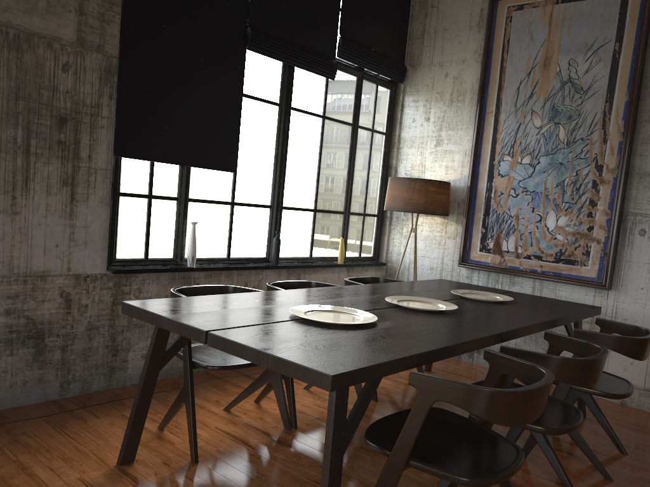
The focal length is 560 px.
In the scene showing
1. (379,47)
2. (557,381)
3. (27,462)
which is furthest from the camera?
(379,47)

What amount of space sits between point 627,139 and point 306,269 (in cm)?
343

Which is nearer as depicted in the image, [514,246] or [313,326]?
[313,326]

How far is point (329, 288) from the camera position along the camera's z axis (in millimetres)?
4561

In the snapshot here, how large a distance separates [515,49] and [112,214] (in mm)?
4549

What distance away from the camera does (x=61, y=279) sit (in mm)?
4199

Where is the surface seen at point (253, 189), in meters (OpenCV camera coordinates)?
(-0.71, -0.72, 5.62)

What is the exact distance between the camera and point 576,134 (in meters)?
5.73

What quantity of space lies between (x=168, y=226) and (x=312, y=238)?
188 cm

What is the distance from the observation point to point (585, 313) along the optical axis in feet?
15.3

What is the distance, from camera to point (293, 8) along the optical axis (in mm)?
5574

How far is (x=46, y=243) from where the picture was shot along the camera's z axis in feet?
13.4

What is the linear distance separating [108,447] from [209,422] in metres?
0.76

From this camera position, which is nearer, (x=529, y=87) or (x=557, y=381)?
(x=557, y=381)

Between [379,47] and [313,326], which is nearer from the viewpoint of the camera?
[313,326]

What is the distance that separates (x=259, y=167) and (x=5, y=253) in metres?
2.51

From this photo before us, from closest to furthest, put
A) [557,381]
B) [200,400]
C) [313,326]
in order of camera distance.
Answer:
[313,326] < [557,381] < [200,400]

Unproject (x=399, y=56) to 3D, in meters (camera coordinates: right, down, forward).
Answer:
(0.93, -2.55, 6.99)

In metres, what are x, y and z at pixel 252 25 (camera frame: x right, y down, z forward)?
(-0.67, -2.20, 5.23)

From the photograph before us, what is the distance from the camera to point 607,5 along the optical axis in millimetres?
5520

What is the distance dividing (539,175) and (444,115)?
1.43 m

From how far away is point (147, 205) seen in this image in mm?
4762

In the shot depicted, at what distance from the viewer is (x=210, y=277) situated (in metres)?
5.23
